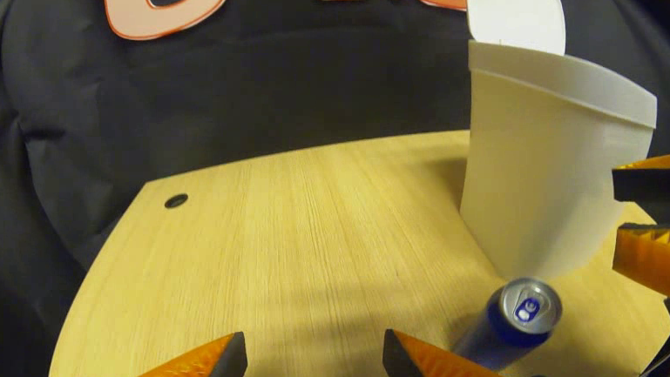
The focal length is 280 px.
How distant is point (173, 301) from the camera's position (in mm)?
265

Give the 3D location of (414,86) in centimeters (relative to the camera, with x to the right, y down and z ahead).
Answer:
(17.1, -24.9, 54.5)

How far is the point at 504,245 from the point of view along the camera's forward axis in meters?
0.260

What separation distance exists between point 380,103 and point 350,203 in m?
0.281

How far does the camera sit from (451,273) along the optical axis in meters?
0.281

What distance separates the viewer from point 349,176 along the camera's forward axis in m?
0.485

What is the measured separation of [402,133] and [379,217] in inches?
12.62

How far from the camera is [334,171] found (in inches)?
19.76

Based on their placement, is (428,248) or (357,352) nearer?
(357,352)

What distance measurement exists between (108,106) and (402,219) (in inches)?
23.90

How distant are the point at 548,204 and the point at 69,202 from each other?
2.685 ft

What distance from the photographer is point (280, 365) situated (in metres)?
0.199

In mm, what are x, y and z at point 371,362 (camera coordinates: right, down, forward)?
(36, 171, 198)

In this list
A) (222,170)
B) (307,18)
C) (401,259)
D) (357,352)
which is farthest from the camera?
(222,170)

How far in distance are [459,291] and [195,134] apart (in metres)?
0.554

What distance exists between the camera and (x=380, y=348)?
210mm

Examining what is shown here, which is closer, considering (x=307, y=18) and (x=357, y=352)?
(x=357, y=352)

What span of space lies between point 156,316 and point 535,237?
1.376 feet

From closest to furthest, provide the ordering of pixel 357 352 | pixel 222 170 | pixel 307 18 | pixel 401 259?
pixel 357 352, pixel 401 259, pixel 307 18, pixel 222 170

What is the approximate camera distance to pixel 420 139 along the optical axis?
0.604 m

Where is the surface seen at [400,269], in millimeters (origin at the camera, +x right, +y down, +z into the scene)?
(75, 101, 295)

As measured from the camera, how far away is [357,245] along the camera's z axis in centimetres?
33.4

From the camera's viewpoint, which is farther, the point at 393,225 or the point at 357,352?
the point at 393,225
